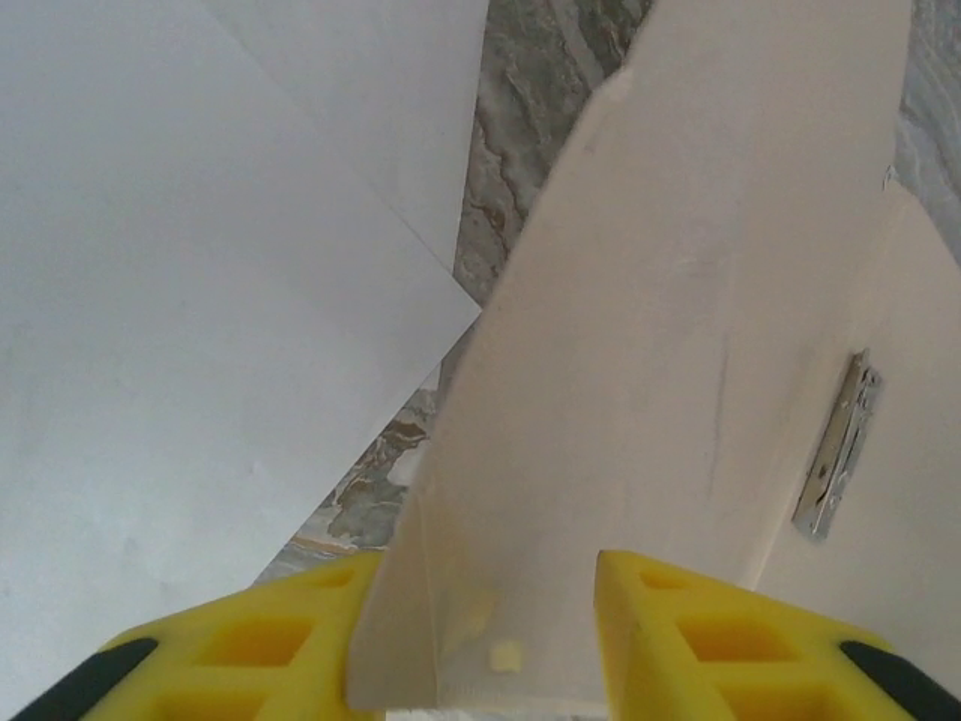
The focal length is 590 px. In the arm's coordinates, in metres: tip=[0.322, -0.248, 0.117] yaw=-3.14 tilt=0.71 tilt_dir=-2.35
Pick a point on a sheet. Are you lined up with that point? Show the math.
Sheet: pixel (221, 314)
Where the gripper would land if lowered vertically: (326, 487)
Offset right in the image ≈ -0.029 m
Offset up in the image ≈ 0.051 m
Image right, in the arm's axes = (cos(yaw), sin(yaw)) = (cos(-3.14), sin(-3.14)) = (-1.000, -0.002)
Image up, in the arm's axes = (-sin(yaw), cos(yaw)) = (0.002, -1.000)
Move = offset right × image right + offset up × image up = -0.029 × (-1.000, -0.002) + 0.051 × (0.002, -1.000) = (0.029, -0.051) m
Target = tip + move = (0.322, -0.248) + (0.029, -0.051) = (0.351, -0.299) m
Length of the move = √(0.029² + (-0.051)²) = 0.059 m
Lined up (within 0.02 m)? 0.059 ≥ 0.02, so no
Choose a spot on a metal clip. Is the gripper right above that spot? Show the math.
Metal clip: pixel (835, 458)
Where the gripper would land if lowered vertically: (326, 487)
Offset right in the image ≈ 0.244 m
Offset up in the image ≈ -0.006 m, after correcting for the viewing angle (in raw pixels, the point is above the landing spot)
Image right, in the arm's axes = (cos(yaw), sin(yaw)) = (cos(-3.14), sin(-3.14)) = (-1.000, -0.002)
Image up, in the arm's axes = (-sin(yaw), cos(yaw)) = (0.002, -1.000)
Move = offset right × image right + offset up × image up = 0.244 × (-1.000, -0.002) + (-0.006) × (0.002, -1.000) = (-0.244, 0.006) m
Target = tip + move = (0.322, -0.248) + (-0.244, 0.006) = (0.078, -0.242) m
Length of the move = √((-0.244)² + 0.006²) = 0.244 m
Lined up (within 0.02 m)? 0.244 ≥ 0.02, so no
